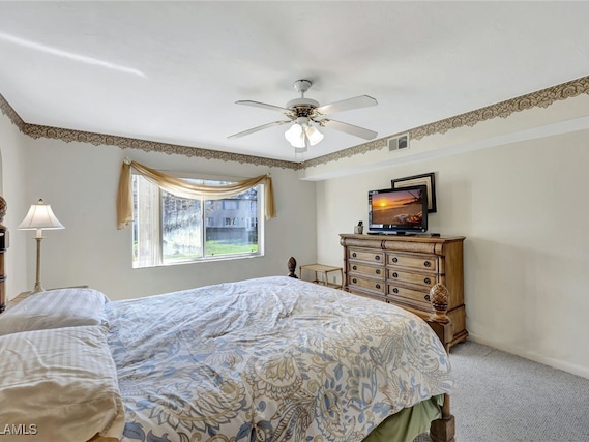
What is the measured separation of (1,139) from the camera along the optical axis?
2483 millimetres

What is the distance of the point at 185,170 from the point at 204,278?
1593 millimetres

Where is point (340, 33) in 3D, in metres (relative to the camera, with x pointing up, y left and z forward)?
(1.08, -0.26, 1.64)

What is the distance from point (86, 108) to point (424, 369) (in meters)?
3.45

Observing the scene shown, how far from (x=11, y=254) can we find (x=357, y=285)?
3.78 m

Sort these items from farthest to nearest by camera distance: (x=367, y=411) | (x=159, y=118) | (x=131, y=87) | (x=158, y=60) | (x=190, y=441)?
(x=159, y=118), (x=131, y=87), (x=158, y=60), (x=367, y=411), (x=190, y=441)

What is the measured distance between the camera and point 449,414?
1689 mm

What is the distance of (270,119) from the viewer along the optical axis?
300 centimetres

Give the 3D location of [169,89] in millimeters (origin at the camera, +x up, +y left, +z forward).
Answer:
(1064, 1014, 2317)

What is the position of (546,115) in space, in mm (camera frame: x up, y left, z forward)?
(891, -2125, 2387)

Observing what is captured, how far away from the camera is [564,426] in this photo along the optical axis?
183 cm

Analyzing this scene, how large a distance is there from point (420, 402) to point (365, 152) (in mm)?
3117

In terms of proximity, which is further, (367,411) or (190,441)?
(367,411)

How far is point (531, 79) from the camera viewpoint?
2202mm

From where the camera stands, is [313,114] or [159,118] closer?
[313,114]

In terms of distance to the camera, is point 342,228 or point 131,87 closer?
point 131,87

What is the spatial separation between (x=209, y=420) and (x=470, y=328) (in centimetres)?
318

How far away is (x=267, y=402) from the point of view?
3.57 ft

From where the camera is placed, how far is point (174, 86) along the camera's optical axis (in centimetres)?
227

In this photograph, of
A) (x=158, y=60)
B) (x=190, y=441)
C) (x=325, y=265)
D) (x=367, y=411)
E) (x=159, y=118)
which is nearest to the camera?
(x=190, y=441)

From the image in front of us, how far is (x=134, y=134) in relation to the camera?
3.50m

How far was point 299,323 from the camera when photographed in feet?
5.64

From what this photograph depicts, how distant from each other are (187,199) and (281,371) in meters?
3.48
